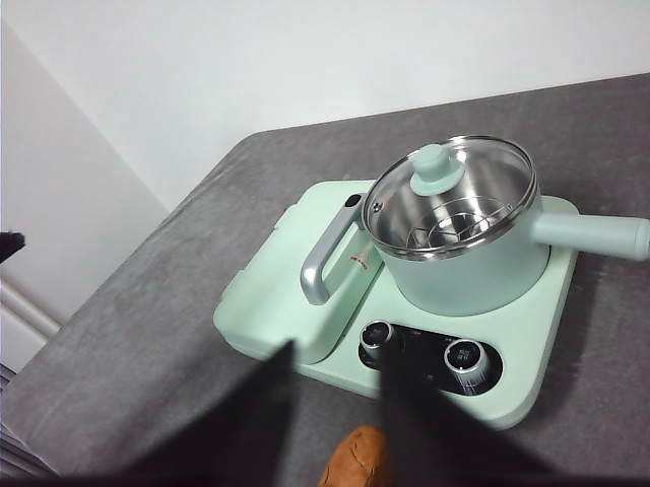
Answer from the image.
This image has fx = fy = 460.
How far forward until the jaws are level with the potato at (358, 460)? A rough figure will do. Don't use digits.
eighteen centimetres
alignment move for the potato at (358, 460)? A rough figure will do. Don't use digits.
two centimetres to the right, then twenty-three centimetres down
